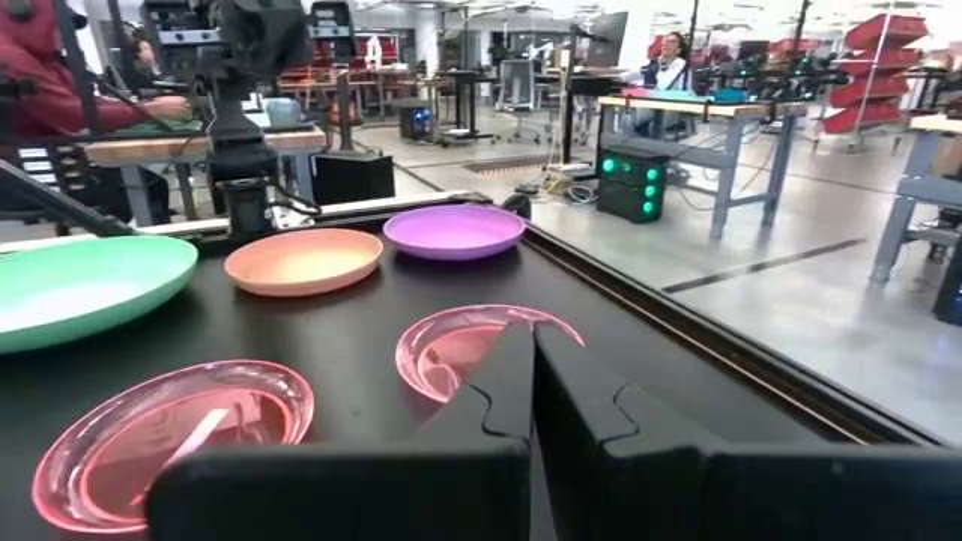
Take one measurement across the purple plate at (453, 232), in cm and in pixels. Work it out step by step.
Physical size ≈ 18.9 cm
Opposite edges: (384, 232), (522, 232)
Apparent size = 522 - 384 = 138 px
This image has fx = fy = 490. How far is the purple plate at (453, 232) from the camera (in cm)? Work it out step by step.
Distance from the camera = focal length · physical size / apparent size = 490 · 18.9 / 138 = 67.1 cm
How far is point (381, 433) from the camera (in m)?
0.337
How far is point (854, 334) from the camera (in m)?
2.038
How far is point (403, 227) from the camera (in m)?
0.687
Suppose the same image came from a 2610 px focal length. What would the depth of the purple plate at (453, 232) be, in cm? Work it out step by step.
Distance from the camera = focal length · physical size / apparent size = 2610 · 18.9 / 138 = 357.5 cm
